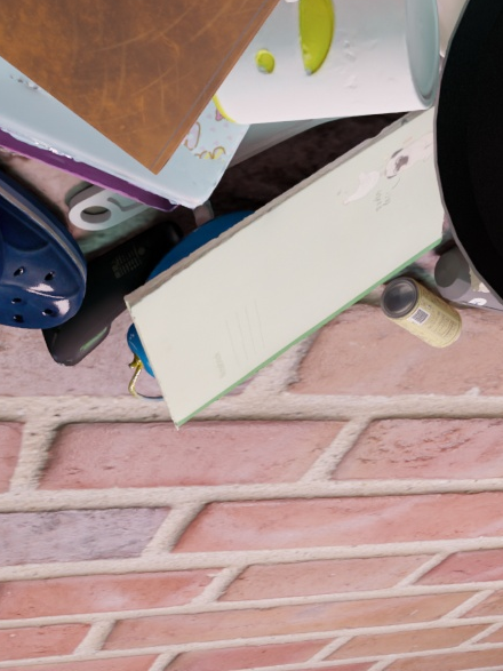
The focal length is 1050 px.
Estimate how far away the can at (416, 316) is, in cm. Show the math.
Edge pixels: (384, 286), (459, 336)
Real size ≈ 7.6 cm
Size in the image = √((459 - 384)² + (336 - 286)²) = 90 px
Depth = focal length · real size / size in the image = 1050 · 7.6 / 90 = 88.7 cm
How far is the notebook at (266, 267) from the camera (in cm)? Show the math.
Edge pixels: (150, 361), (436, 170)
Real size ≈ 23.4 cm
Size in the image = √((436 - 150)² + (361 - 170)²) = 344 px
Depth = focal length · real size / size in the image = 1050 · 23.4 / 344 = 71.4 cm
